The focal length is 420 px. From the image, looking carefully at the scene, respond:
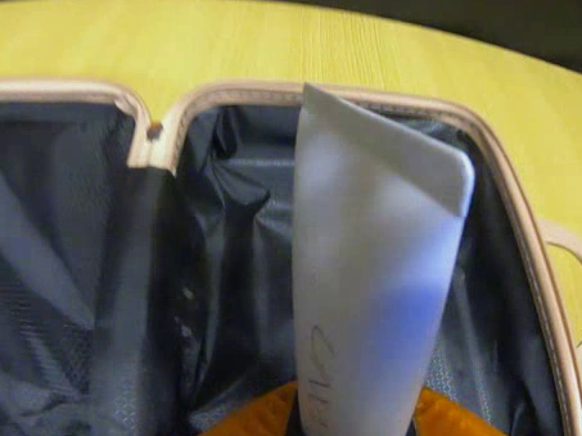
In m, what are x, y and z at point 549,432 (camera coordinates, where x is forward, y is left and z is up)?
(0.152, -0.128, -0.131)

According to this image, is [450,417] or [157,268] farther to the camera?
[157,268]

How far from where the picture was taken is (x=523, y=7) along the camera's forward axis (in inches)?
14.46

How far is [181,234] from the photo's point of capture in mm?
194

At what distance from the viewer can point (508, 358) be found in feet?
0.616

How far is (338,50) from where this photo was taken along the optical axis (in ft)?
1.266

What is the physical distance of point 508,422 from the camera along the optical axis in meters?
0.174

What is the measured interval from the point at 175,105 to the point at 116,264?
0.105 meters

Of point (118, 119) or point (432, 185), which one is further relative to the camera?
point (118, 119)

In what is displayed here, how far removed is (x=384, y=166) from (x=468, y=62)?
446 millimetres

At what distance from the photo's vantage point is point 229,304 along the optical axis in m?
0.203

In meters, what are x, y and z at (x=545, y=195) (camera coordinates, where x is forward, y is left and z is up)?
(0.328, -0.238, 0.024)

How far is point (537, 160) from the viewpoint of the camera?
0.351 meters

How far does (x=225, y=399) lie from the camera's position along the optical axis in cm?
17.6

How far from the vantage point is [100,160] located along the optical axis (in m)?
0.205

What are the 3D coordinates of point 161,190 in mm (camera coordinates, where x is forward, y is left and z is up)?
(176, 59, 14)

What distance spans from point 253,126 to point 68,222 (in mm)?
129

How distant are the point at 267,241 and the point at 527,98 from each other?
1.243 feet

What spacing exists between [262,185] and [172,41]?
226 mm

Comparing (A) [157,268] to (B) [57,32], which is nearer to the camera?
(A) [157,268]

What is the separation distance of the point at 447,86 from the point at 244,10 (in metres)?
0.242

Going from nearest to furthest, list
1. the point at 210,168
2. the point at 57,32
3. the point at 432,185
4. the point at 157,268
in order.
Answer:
the point at 432,185
the point at 157,268
the point at 210,168
the point at 57,32

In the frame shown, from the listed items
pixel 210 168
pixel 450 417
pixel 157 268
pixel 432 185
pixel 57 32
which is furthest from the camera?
pixel 57 32
